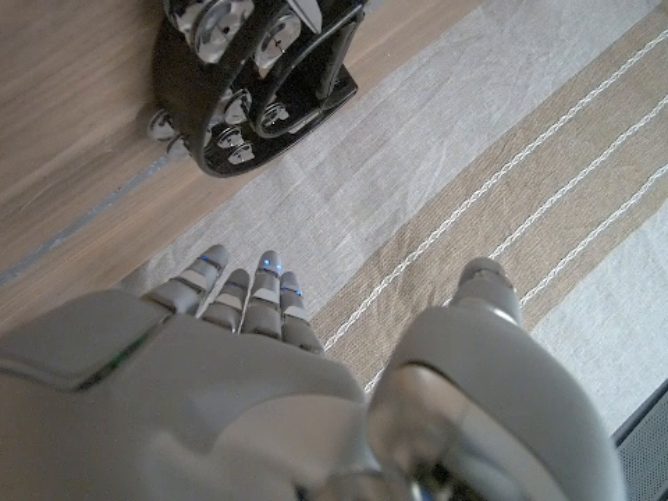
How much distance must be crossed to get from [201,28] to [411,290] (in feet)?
1.752

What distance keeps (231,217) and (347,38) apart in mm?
376

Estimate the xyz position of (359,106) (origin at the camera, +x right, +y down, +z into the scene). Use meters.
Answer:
(0.048, -0.256, 0.609)

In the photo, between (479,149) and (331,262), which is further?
(479,149)

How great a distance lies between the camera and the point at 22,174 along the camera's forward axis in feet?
0.584

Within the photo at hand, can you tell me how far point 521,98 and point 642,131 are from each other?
288 mm

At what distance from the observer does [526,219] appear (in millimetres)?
664

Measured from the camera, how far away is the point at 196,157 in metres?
0.214

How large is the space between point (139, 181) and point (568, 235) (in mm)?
779

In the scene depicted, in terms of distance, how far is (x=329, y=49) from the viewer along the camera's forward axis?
0.247 metres

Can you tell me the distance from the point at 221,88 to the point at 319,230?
1.368ft

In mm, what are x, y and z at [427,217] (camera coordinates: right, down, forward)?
(181, -58, 620)

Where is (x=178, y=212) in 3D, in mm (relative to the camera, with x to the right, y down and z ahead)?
(-221, -50, 425)

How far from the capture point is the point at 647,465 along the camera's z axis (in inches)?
46.89

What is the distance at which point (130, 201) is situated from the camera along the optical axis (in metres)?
0.299

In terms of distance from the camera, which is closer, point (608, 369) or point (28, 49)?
point (28, 49)

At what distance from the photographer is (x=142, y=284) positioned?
0.510m

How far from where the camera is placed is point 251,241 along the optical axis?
553mm

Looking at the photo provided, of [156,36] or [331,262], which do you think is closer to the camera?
[156,36]

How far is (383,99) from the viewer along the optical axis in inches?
24.39

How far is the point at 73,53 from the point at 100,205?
0.522ft

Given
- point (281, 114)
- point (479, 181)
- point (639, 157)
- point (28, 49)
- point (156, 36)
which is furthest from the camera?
point (639, 157)

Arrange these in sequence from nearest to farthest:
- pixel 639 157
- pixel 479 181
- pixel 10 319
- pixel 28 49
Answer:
pixel 28 49 → pixel 10 319 → pixel 479 181 → pixel 639 157
